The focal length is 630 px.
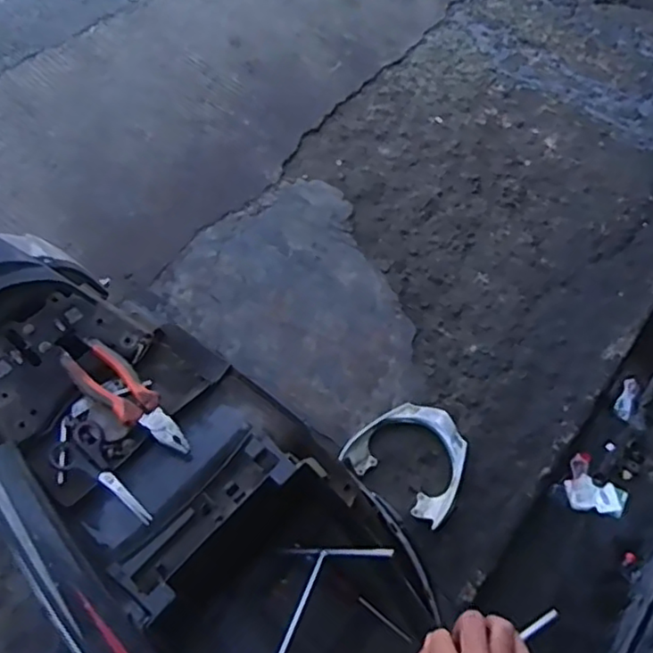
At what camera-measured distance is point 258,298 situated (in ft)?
5.346

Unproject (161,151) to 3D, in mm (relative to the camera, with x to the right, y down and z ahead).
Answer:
(-494, -524, 1891)

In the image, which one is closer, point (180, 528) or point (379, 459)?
point (180, 528)

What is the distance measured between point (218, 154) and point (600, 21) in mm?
1474

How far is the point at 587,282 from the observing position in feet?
5.568

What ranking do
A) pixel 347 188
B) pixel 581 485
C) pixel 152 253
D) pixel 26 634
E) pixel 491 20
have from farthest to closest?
pixel 491 20 → pixel 347 188 → pixel 152 253 → pixel 581 485 → pixel 26 634

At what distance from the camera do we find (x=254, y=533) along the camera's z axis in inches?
31.96

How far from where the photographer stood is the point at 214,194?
70.51 inches

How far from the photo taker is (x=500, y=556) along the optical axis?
136.7cm

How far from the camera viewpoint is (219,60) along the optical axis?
6.816 feet

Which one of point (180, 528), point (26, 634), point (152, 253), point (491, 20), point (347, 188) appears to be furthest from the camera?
point (491, 20)

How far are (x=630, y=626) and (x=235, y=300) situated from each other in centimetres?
114.3

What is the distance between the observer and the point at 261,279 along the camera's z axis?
5.421ft

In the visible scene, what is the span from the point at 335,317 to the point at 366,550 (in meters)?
0.930

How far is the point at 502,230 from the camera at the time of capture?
1778 mm

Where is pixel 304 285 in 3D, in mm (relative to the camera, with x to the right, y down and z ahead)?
(-57, -108, 1655)

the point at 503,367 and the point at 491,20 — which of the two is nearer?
the point at 503,367

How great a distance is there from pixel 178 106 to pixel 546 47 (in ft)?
4.130

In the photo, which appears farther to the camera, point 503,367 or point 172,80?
point 172,80

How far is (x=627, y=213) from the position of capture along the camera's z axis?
1.806 m

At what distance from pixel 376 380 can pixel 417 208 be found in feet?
1.878

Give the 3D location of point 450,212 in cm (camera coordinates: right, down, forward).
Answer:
(35.5, -32.4, 180.5)

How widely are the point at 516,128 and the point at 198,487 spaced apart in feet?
5.455
